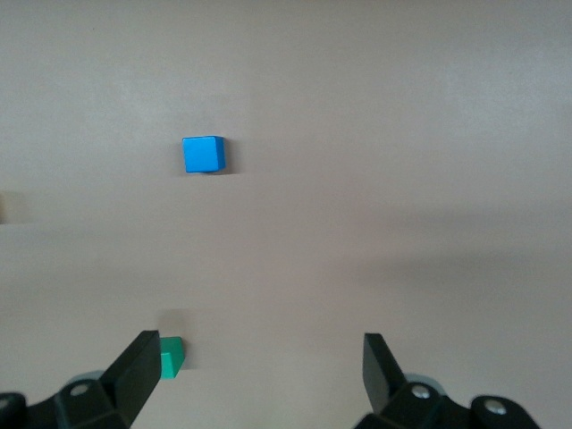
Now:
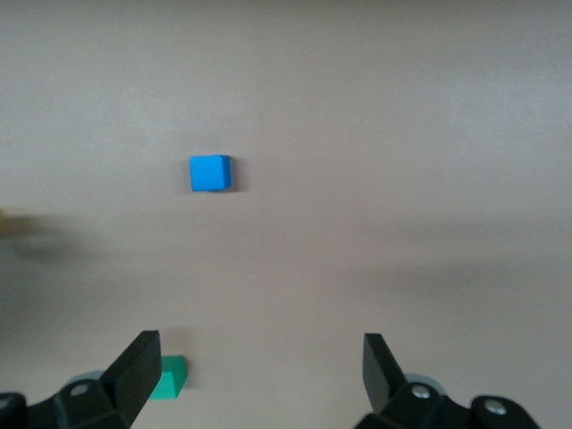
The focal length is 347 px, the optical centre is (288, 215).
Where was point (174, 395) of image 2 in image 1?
[172, 375]
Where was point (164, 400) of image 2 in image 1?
[163, 381]
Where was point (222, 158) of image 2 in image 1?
[216, 139]
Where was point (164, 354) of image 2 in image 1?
[161, 336]
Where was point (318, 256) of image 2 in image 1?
[313, 238]
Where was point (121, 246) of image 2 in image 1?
[117, 229]
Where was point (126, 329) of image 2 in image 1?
[123, 311]
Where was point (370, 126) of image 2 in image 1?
[364, 106]
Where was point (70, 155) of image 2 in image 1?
[62, 137]
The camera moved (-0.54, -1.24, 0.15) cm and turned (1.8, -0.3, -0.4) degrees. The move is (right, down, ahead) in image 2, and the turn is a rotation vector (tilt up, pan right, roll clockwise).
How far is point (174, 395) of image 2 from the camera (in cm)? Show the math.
Match in image 1: (172, 375)
Lens distortion: small
Corrected for the turn = (172, 375) rotated by (-1.8, 0.3, 0.4) degrees = (171, 387)
Parallax in y = 387 - 395 = -8 px, too small to triangulate
Depth ≈ 55.8 cm
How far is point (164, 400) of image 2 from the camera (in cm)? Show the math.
Match in image 1: (163, 381)
Lens distortion: small
Corrected for the turn = (163, 381) rotated by (-1.8, 0.3, 0.4) degrees = (162, 393)
Parallax in y = 393 - 400 = -7 px, too small to triangulate
Depth ≈ 61.1 cm
